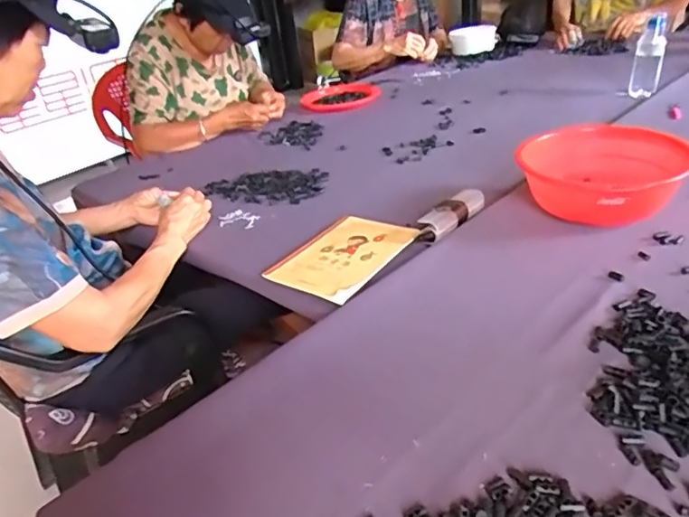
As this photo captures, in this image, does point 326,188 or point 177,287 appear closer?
point 177,287

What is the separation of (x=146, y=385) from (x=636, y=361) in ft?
2.332

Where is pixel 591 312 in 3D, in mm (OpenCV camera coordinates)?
(289, 63, 643)

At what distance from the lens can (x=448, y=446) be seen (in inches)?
19.59

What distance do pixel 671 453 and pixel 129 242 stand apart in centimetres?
95.4

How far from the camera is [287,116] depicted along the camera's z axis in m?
1.597

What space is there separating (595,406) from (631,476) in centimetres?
7.7

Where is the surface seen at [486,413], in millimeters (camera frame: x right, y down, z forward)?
(136, 148, 525)

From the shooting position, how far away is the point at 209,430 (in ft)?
1.755

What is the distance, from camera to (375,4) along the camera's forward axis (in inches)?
82.53

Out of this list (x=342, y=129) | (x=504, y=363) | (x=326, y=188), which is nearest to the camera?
(x=504, y=363)

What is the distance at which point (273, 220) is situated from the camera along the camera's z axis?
1.024 m

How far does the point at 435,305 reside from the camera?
0.678 meters

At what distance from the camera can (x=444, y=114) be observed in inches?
57.31

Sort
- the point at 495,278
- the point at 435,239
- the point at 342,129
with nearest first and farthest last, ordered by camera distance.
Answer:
1. the point at 495,278
2. the point at 435,239
3. the point at 342,129

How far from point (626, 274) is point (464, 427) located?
0.332 m

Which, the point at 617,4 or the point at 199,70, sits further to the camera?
the point at 617,4

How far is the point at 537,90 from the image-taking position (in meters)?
1.561

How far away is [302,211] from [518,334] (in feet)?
1.761

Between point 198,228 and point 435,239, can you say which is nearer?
point 435,239

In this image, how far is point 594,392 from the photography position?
53.2 cm

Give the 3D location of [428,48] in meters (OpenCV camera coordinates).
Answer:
(0.316, -0.795, 2.082)

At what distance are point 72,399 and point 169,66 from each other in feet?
3.225
